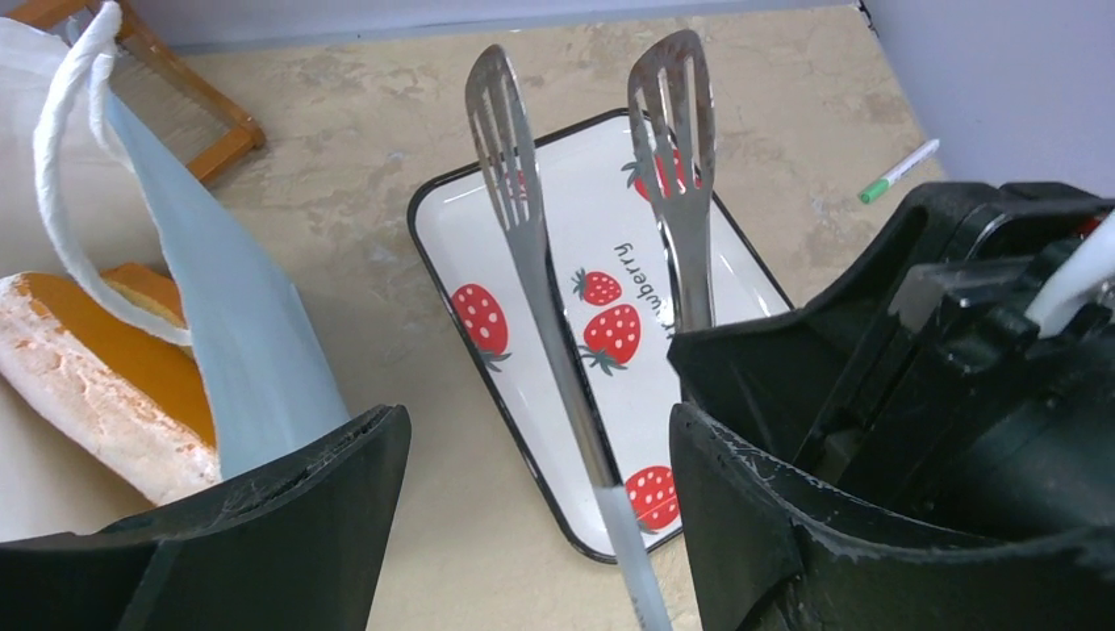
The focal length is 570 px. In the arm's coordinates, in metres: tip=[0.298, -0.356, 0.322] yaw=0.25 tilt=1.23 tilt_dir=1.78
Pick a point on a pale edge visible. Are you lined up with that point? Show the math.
Pale edge visible: pixel (79, 395)
Where the gripper would land if it went straight down: (507, 505)
Offset right in the picture ≈ -0.203 m
Offset up in the picture ≈ 0.032 m
Picture right, in the arm's axes = (cos(yaw), sin(yaw)) = (cos(0.25), sin(0.25)) = (0.969, 0.247)
Picture up, in the arm's axes = (-sin(yaw), cos(yaw)) = (-0.247, 0.969)
Move = offset right * picture right + offset up * picture up = -0.203 * (0.969, 0.247) + 0.032 * (-0.247, 0.969) = (-0.205, -0.019) m
Target = tip + move = (0.298, -0.356) + (-0.205, -0.019) = (0.093, -0.375) m
Length of the move = sqrt((-0.205)^2 + (-0.019)^2) = 0.206 m
Lined up (within 0.02 m)? 0.206 >= 0.02, so no
